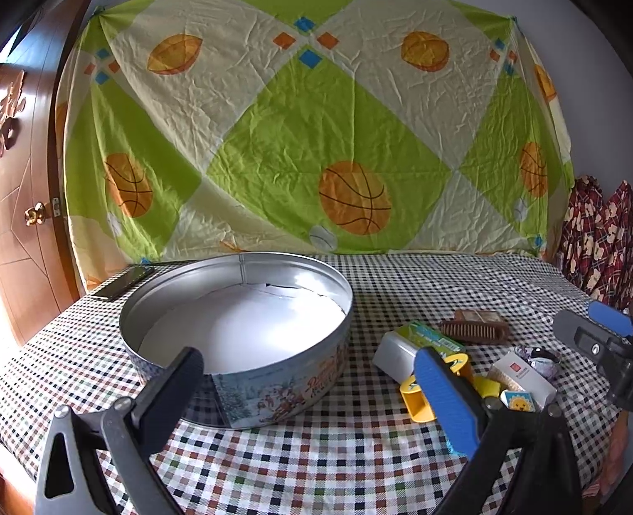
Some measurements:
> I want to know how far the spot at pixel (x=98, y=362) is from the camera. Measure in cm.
Around 20.6 cm.
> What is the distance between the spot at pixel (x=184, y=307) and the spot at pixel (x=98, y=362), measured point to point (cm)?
Around 15.9 cm.
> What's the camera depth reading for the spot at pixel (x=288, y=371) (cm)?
Maybe 16.4 cm.
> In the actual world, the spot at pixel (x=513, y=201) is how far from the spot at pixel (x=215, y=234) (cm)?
76.3 cm
